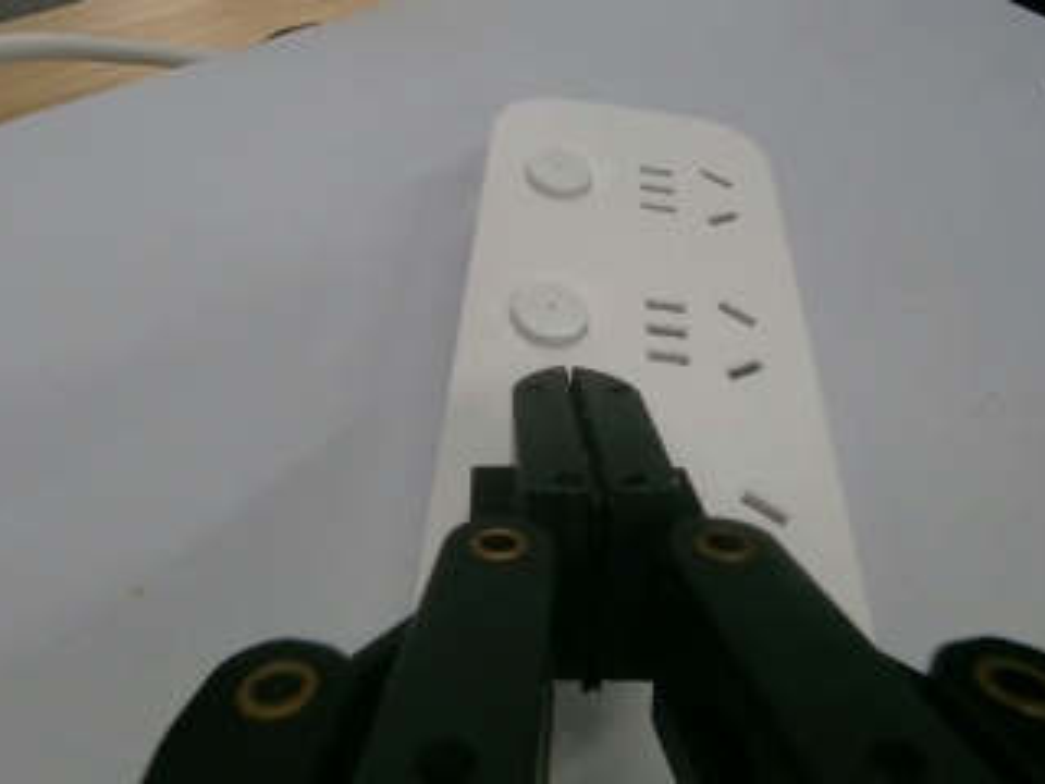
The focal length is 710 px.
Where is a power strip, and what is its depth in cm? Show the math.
Location: (631, 269)
Edge pixels: (460, 333), (813, 375)
Size in the image = √((813 − 460)² + (375 − 333)²) = 355 px
Actual size ≈ 6.5 cm
Distance = focal length × actual size ÷ size in the image = 710 × 6.5 ÷ 355 = 13.0 cm
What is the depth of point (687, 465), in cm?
11.5
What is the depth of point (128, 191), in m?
0.185
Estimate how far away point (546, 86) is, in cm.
23.3
